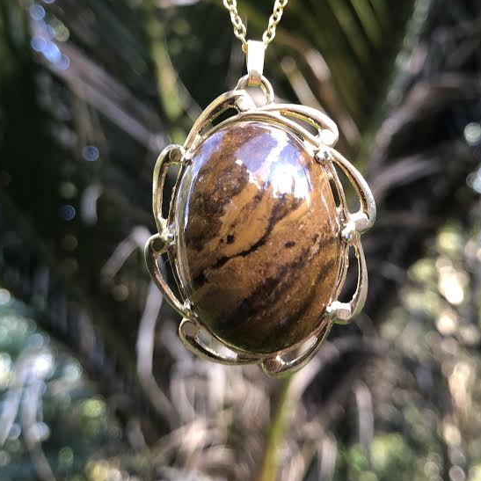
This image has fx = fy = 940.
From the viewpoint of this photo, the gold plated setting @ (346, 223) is 13.1 cm away.
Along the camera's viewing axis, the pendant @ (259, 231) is 12.5 cm out.
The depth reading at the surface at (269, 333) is 12.7 cm.
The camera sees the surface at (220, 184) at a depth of 12.7 cm.
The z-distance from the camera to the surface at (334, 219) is 13.0 cm.
